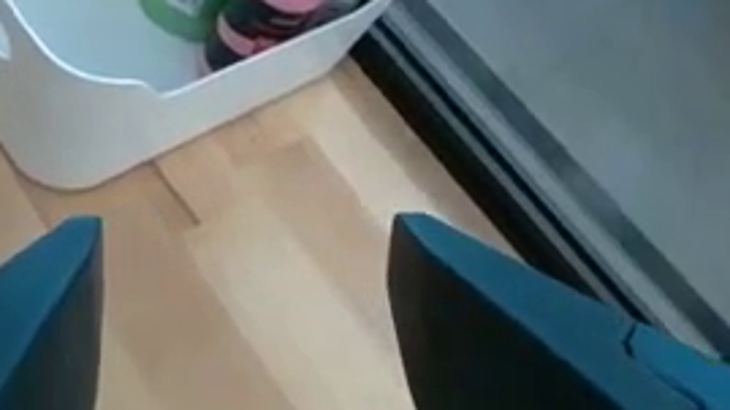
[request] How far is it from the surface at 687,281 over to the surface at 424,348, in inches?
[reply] roughly 70 in
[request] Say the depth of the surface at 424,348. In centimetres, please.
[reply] 11 cm from the camera.
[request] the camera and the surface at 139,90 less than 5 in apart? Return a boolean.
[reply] false
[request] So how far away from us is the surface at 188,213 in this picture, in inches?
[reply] 14 in or so.
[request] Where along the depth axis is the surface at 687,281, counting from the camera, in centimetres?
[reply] Maybe 178 cm.
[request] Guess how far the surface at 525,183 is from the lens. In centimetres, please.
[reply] Roughly 42 cm from the viewpoint.
